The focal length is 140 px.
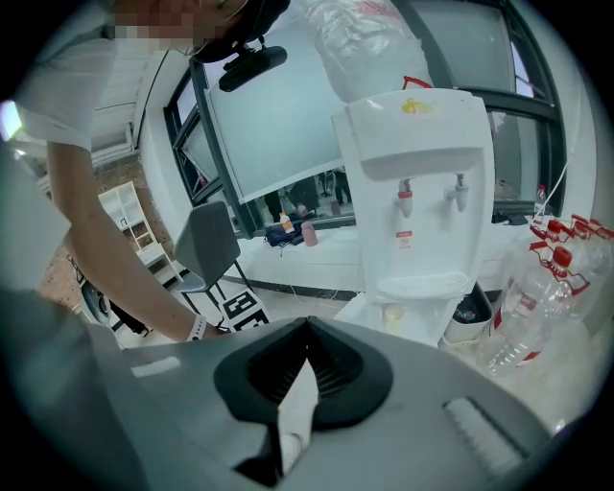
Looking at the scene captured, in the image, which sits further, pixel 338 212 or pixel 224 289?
pixel 224 289

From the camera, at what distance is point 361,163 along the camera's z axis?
0.219 m

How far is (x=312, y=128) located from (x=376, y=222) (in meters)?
0.865

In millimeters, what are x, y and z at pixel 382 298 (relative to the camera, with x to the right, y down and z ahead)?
(194, 135, 338)

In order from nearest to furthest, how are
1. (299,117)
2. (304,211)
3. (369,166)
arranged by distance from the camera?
(369,166), (299,117), (304,211)

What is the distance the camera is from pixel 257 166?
107.5 centimetres

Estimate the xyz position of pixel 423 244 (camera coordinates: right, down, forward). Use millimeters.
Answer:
(257, -5, 269)

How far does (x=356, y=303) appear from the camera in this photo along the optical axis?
1.251ft

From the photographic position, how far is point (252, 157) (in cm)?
105.1

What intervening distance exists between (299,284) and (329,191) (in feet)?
2.340

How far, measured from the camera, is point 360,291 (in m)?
0.764

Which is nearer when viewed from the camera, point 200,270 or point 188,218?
point 188,218

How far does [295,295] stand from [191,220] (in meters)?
0.828

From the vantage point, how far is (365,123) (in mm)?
183

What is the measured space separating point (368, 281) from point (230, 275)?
1499 millimetres

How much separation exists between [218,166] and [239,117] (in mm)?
480

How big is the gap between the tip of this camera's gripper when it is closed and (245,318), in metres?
0.133

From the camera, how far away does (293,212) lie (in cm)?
128.9

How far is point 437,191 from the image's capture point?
0.211 m

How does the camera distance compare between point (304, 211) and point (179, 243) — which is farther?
point (304, 211)

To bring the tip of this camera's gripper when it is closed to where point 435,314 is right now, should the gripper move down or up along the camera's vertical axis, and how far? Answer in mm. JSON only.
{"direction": "down", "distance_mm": 191}

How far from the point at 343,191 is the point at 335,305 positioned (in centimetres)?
78.8

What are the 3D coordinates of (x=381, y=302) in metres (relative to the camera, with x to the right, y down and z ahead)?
(0.197, 0.148, 0.346)

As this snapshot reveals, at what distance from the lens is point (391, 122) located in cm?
16.6

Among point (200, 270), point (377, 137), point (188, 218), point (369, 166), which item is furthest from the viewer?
point (200, 270)

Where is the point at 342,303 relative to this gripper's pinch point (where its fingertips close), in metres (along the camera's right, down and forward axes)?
(0.232, 0.302, 0.748)

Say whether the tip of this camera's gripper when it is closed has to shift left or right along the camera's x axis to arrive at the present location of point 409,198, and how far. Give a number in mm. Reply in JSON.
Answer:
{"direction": "right", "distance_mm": 176}
